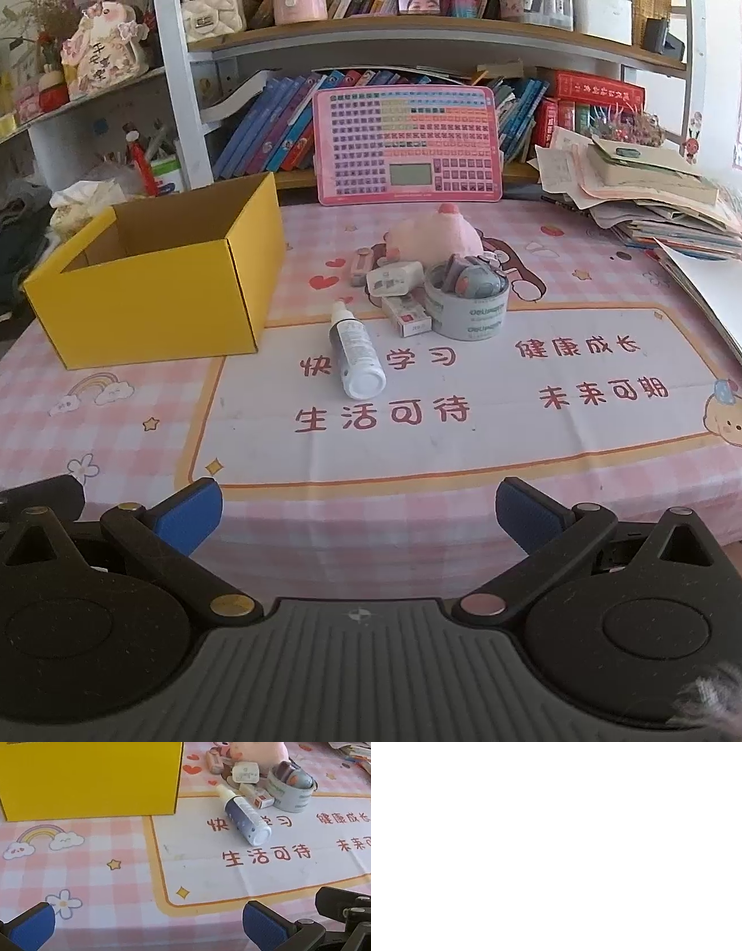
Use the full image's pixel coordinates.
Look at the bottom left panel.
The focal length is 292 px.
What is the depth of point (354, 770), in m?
0.584
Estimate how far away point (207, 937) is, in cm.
28.9
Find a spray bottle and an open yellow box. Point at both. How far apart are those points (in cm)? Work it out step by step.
Spray bottle: at (244, 815), depth ≈ 36.8 cm
Open yellow box: at (87, 772), depth ≈ 34.2 cm
Difference in the image plane ≈ 20.7 cm
Depth difference = 36.8 − 34.2 = 2.6 cm
Distance = √(difference in the image plane² + depth difference²) = √(20.7² + 2.6²) = 20.9 cm
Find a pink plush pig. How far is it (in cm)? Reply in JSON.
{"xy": [260, 749], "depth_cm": 47.0}
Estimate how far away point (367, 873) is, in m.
0.336
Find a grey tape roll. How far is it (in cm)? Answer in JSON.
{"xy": [291, 793], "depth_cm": 41.0}
